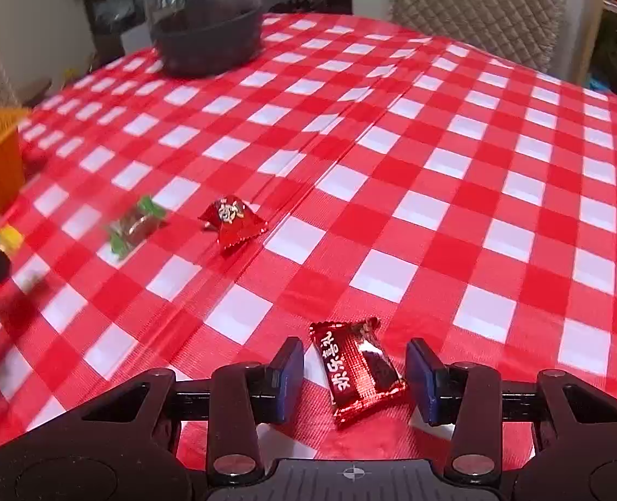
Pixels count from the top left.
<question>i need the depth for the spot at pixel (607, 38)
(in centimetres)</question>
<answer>About 76.2 cm.</answer>
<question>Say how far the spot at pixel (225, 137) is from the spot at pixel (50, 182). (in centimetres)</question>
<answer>About 16.9 cm.</answer>
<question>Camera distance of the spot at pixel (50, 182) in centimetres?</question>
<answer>About 31.0 cm.</answer>
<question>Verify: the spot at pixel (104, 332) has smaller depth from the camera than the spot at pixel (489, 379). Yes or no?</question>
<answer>No.</answer>
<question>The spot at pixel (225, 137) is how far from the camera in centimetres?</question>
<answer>About 31.8 cm.</answer>
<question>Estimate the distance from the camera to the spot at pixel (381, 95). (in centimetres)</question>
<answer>About 33.3 cm.</answer>
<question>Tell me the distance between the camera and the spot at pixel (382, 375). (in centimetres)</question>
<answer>About 16.3 cm.</answer>
